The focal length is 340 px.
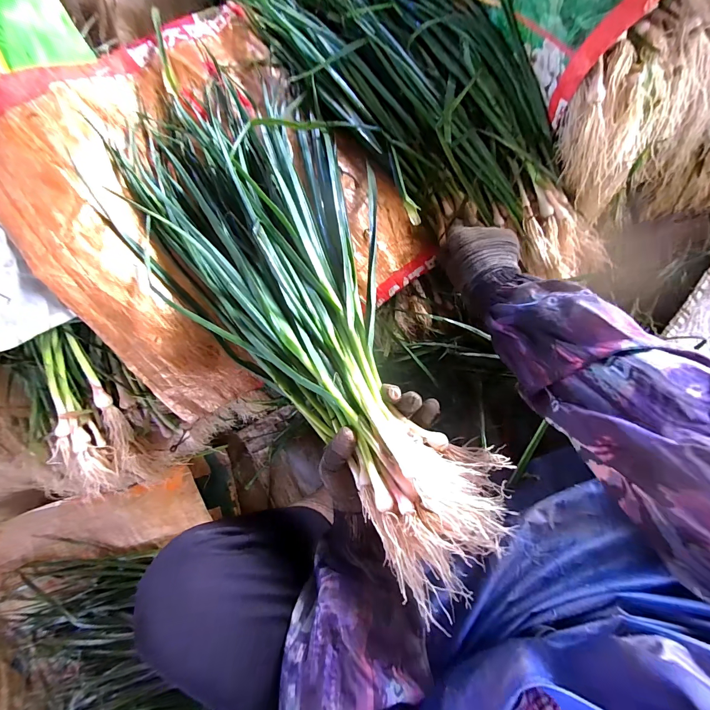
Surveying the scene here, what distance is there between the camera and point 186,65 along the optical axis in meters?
0.52

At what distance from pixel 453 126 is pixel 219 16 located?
0.45 metres

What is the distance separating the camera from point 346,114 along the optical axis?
1.570ft

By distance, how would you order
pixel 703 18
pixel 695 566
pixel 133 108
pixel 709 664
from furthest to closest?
1. pixel 133 108
2. pixel 703 18
3. pixel 709 664
4. pixel 695 566

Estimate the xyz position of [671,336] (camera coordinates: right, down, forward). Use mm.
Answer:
(555, -32, 598)

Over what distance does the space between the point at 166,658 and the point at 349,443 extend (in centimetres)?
23.7

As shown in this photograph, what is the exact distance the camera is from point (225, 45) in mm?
540

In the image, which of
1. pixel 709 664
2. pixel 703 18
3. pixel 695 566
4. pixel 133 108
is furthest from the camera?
pixel 133 108

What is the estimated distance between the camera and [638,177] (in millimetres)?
466

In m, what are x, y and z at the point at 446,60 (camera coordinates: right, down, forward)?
(0.122, -0.392, 0.455)

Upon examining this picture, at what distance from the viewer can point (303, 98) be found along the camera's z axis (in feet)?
1.64

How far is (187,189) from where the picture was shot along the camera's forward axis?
463 mm

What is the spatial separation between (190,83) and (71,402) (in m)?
0.49

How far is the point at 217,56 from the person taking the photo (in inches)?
21.07

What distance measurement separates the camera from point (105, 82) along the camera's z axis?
490mm

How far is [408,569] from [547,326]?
0.791 ft

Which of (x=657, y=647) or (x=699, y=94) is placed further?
(x=699, y=94)

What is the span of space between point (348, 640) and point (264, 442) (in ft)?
1.71

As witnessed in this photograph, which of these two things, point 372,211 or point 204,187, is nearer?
point 372,211

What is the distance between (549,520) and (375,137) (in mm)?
531

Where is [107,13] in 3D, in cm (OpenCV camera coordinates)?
(-54.2, -74.9, 74.8)

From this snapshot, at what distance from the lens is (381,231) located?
1.554ft

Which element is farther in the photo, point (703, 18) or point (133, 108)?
point (133, 108)
